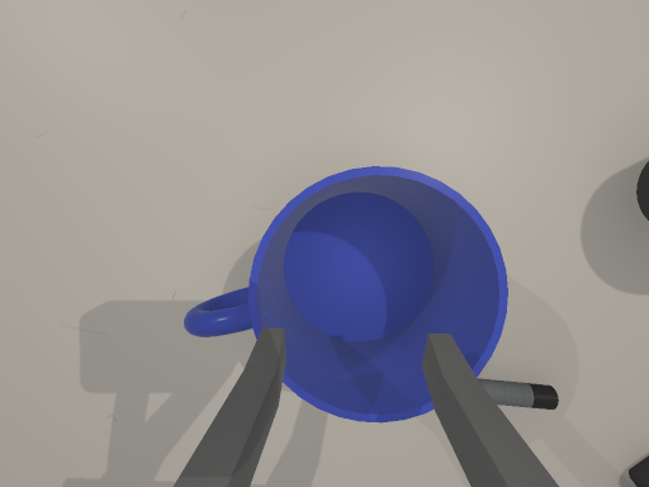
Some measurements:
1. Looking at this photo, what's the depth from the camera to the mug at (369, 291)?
19.9 cm.
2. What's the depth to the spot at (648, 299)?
20.3 cm.
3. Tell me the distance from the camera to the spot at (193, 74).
19.6 cm.
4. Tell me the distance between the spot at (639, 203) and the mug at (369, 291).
15.8 cm.
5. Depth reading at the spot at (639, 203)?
19.8 cm.
